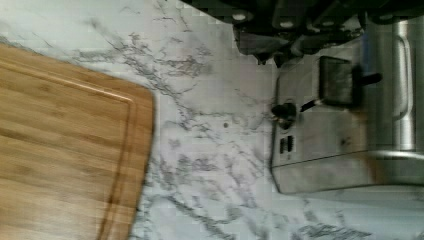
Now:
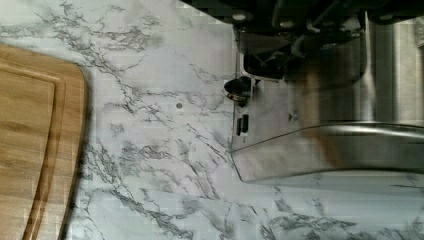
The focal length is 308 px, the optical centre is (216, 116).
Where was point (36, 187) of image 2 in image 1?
[110, 192]
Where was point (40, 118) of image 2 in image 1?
[115, 132]
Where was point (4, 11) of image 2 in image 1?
[81, 37]
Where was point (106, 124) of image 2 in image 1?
[165, 139]
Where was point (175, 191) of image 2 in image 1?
[220, 199]
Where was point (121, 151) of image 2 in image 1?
[177, 163]
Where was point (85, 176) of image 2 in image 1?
[147, 183]
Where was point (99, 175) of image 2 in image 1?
[159, 183]
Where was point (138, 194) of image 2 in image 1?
[190, 200]
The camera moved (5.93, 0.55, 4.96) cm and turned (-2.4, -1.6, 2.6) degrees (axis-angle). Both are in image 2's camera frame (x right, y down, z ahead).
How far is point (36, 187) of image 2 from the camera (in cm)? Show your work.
Match in image 1: (110, 192)
Lens distortion: small
Corrected for the turn = (110, 192) rotated by (2.4, 1.6, -2.6) degrees = (124, 182)
Parallax in x = 124 − 36 = 88 px
Pixels from centre = 124 − 216 = -92 px
Depth = (focal length × move right − pixels from centre × move ahead) ÷ parallax = (308 × 5.93 − (-92) × 4.96) ÷ 88 = (1826.44 − (-456.32)) ÷ 88 = 2282.76 ÷ 88 = 25.9 cm
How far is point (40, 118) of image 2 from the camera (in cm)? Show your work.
Match in image 1: (115, 132)
Lens distortion: small
Corrected for the turn = (115, 132) rotated by (2.4, 1.6, -2.6) degrees = (125, 123)
Parallax in x = 125 − 40 = 85 px
Pixels from centre = 125 − 216 = -91 px
Depth = (focal length × move right − pixels from centre × move ahead) ÷ parallax = (308 × 5.93 − (-91) × 4.96) ÷ 85 = (1826.44 − (-451.36)) ÷ 85 = 2277.8 ÷ 85 = 26.8 cm
